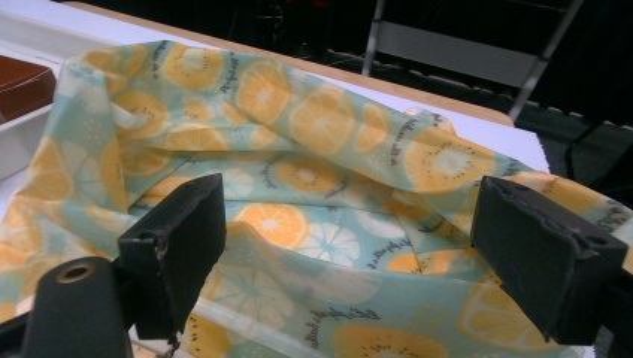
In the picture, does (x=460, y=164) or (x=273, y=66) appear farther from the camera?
(x=273, y=66)

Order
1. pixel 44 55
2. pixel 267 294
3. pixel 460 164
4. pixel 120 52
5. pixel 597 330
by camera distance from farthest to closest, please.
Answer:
pixel 44 55 > pixel 120 52 > pixel 460 164 > pixel 267 294 > pixel 597 330

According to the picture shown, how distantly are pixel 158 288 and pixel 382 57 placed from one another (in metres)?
1.949

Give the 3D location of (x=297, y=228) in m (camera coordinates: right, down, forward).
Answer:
(-0.013, 0.035, 0.226)

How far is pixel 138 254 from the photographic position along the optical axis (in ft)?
0.203

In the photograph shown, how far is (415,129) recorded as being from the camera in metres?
0.192

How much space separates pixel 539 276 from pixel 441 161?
0.122 metres

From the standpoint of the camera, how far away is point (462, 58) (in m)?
1.577

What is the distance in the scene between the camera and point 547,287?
0.219 feet

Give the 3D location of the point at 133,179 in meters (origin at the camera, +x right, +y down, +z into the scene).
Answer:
(-0.130, 0.001, 0.230)

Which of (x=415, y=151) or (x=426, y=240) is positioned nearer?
(x=415, y=151)

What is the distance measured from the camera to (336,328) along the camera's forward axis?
0.424ft

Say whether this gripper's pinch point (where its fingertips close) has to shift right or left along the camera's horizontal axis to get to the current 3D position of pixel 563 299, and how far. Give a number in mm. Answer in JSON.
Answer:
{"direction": "right", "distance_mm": 39}

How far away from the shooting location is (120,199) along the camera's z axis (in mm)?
184

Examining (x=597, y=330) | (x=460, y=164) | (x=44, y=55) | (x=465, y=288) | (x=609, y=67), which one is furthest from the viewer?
(x=609, y=67)

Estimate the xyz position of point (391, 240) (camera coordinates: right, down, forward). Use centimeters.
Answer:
(5.3, 4.4, 22.7)

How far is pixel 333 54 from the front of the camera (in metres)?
2.063

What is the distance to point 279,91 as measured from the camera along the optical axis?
0.786 ft

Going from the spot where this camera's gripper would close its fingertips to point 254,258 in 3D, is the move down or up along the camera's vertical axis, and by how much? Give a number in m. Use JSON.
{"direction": "down", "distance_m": 0.024}

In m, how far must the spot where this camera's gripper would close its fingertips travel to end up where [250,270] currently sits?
0.054

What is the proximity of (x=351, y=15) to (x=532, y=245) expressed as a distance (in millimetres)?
2038

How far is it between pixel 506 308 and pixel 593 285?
34 millimetres

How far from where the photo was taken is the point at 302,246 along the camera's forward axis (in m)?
0.215

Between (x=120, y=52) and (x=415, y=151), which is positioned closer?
(x=415, y=151)

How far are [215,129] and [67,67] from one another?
0.305ft

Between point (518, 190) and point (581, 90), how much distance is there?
6.267 ft

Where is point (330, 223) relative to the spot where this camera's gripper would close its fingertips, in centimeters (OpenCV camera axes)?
(0.2, 2.5, 12.0)
